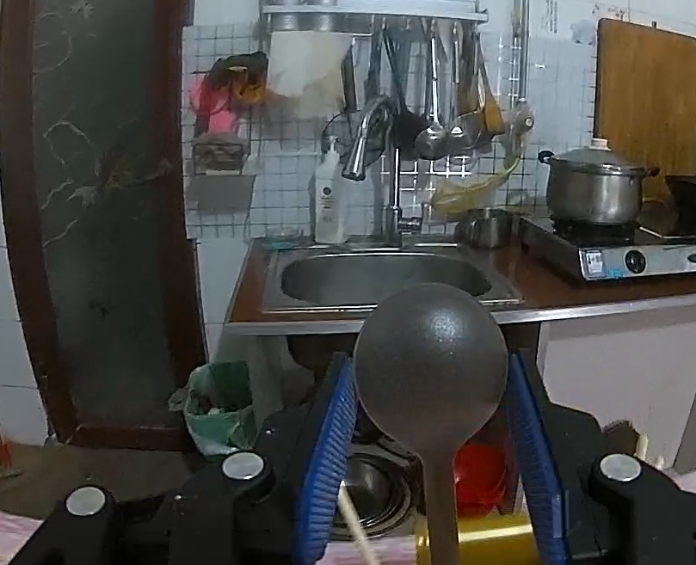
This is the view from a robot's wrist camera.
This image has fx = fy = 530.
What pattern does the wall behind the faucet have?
A grid of small squares
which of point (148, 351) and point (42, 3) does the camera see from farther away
point (148, 351)
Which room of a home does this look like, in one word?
Kitchen
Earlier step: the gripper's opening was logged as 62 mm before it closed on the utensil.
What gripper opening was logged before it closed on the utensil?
The logged gripper opening was 62 mm.
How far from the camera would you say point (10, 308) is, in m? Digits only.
1.52
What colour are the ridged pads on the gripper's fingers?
Blue
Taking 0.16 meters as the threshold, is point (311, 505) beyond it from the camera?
no
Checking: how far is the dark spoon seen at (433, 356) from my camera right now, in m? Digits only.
0.11
